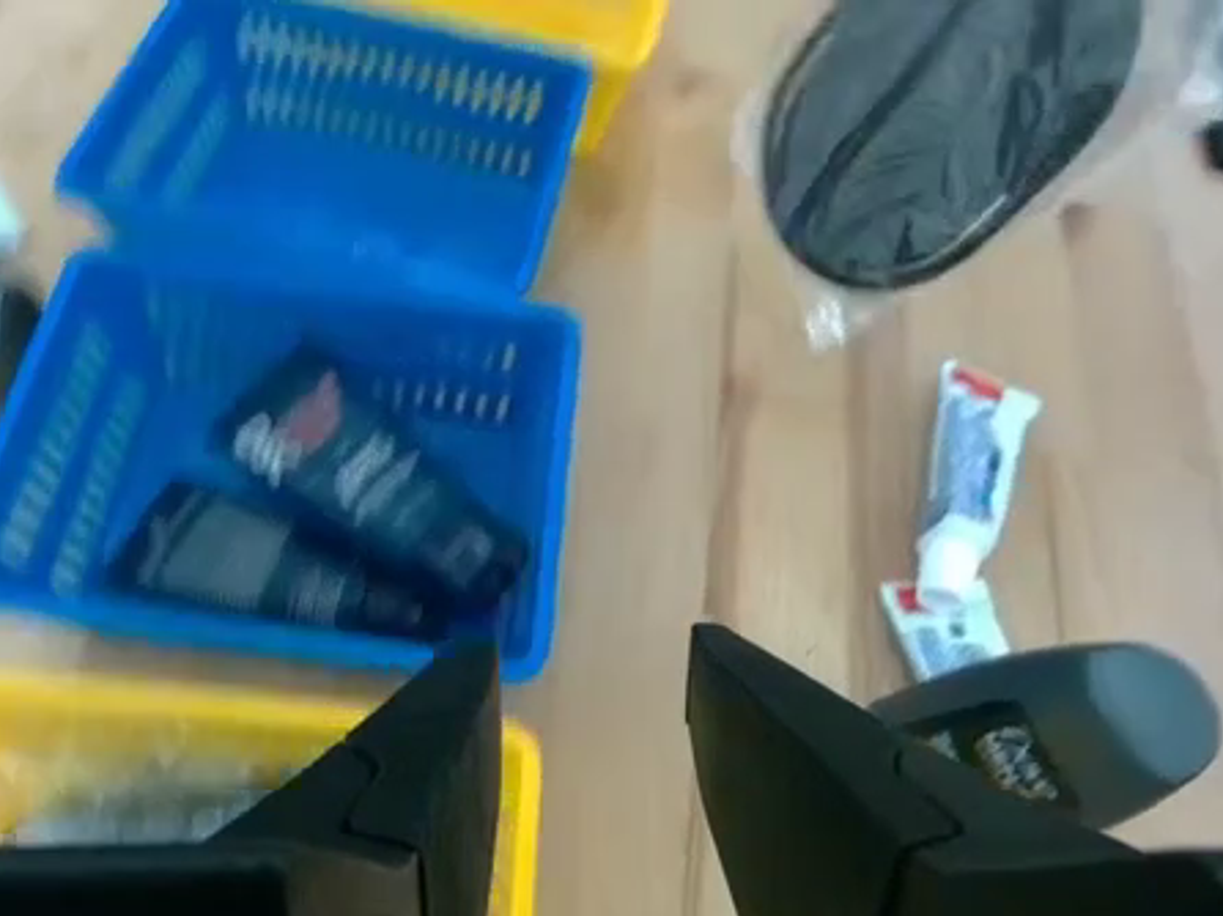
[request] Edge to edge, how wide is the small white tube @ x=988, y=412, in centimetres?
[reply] About 2.6 cm across.
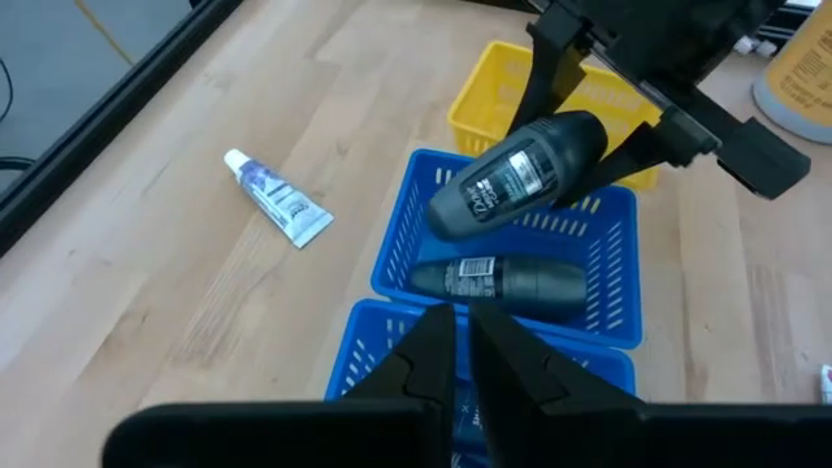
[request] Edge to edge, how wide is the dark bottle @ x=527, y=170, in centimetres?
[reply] About 4.0 cm across.
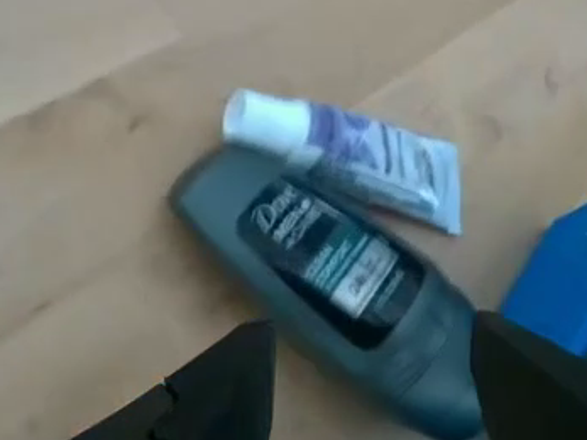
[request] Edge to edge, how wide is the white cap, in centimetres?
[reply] About 1.6 cm across.
